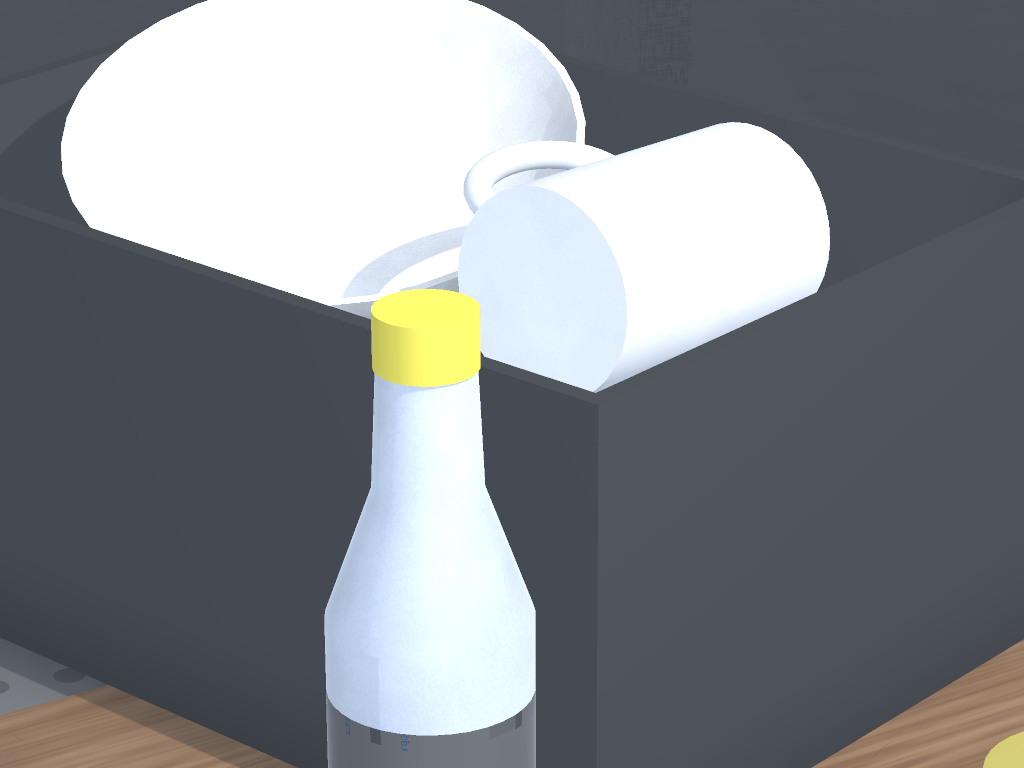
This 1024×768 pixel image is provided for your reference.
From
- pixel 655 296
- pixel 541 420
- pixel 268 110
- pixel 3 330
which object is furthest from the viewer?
pixel 268 110

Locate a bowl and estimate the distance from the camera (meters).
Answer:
(312, 138), 1.376 meters

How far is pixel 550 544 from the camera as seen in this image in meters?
1.122

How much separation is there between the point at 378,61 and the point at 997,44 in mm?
2750

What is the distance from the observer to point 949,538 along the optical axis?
126.5cm

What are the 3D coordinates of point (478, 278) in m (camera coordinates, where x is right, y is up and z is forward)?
(-0.011, 0.035, 1.215)

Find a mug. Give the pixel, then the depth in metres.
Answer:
[637,249], 1.181 metres

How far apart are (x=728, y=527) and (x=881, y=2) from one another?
3105mm

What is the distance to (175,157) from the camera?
135.5 cm

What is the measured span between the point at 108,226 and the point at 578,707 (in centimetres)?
28.0

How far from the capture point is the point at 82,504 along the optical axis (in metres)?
1.273

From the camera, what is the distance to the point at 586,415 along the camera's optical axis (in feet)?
3.592

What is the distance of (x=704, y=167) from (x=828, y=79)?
2.738 meters

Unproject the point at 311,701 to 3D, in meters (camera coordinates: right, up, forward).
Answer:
(-0.067, -0.107, 1.221)

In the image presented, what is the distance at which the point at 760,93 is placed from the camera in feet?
12.774

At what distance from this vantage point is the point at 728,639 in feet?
3.858

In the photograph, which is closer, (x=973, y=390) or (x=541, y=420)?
(x=541, y=420)

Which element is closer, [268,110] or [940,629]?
[940,629]

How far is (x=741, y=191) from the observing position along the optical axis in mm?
1227
